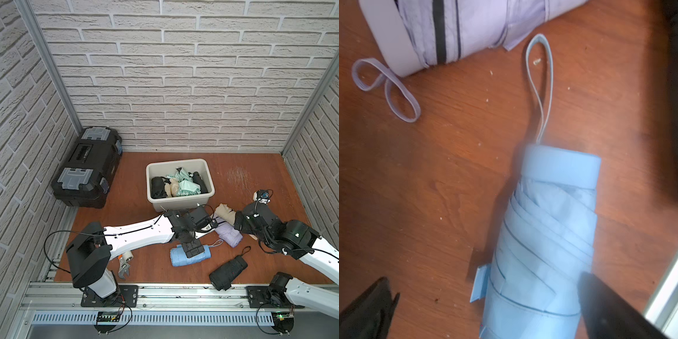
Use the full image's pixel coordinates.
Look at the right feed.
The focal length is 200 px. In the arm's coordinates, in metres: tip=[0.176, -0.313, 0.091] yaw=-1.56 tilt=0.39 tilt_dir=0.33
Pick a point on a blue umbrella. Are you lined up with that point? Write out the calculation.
Blue umbrella: at (547, 232)
Spot straight below the gripper: (498, 232)
Error right in the image ≈ 0.033 m
Error up in the image ≈ 0.008 m
Image right, in the arm's axes = (cos(yaw), sin(yaw)) = (cos(-1.56), sin(-1.56)) = (0.011, -1.000)
Image up, in the arm's axes = (-sin(yaw), cos(yaw)) = (1.000, 0.011)
Move = error right × image right + error up × image up = 0.033 × (0.011, -1.000) + 0.008 × (1.000, 0.011) = (0.008, -0.033) m
New position = tip + move = (0.176, -0.313) + (0.008, -0.033) = (0.184, -0.346) m
Distance to move = √(0.008² + (-0.033)²) = 0.034 m
Lined up (within 0.02 m)? 0.034 ≥ 0.02, so no
